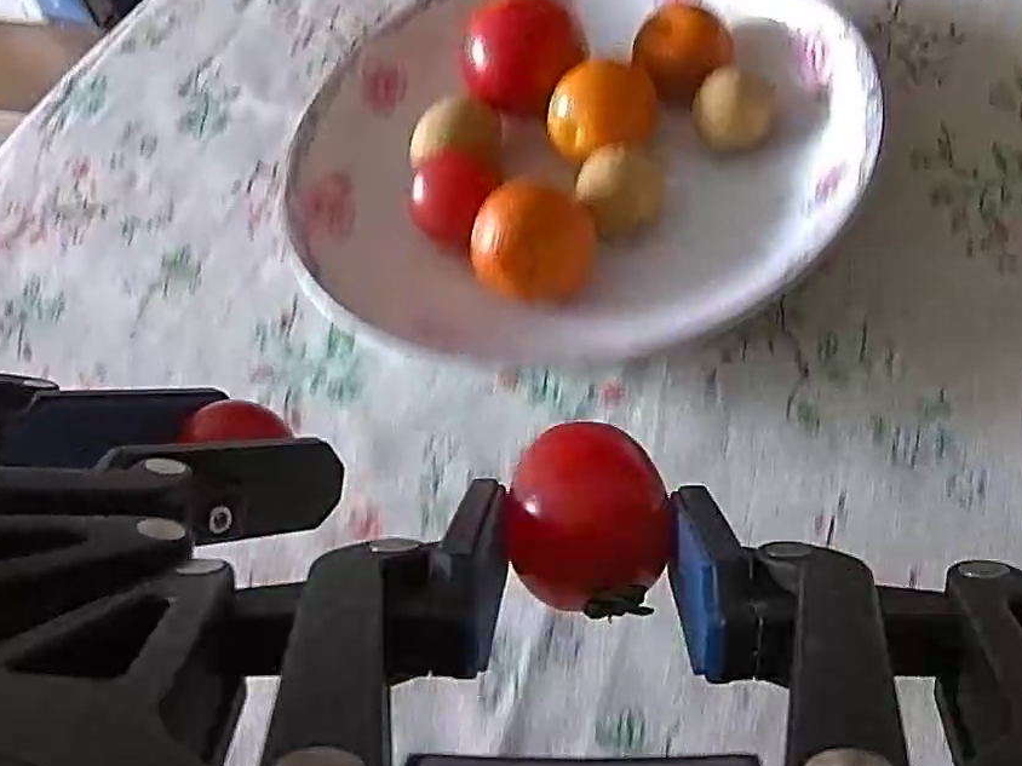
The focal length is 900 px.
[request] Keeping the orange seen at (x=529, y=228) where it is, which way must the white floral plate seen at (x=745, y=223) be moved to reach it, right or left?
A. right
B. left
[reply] B
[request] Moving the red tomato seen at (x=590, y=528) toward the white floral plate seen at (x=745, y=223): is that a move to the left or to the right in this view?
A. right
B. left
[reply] A
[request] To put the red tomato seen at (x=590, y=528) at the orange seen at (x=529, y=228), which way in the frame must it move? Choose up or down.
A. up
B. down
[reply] A
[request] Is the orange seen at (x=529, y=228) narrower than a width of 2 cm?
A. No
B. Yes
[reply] A
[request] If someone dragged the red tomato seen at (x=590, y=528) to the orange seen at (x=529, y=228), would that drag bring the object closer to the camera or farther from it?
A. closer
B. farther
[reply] B
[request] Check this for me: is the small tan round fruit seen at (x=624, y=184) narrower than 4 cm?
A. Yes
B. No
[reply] A
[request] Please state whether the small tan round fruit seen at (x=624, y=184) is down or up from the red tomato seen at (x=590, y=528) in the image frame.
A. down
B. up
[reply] B
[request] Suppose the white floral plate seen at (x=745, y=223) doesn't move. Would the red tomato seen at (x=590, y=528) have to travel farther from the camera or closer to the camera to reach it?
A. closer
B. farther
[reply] B
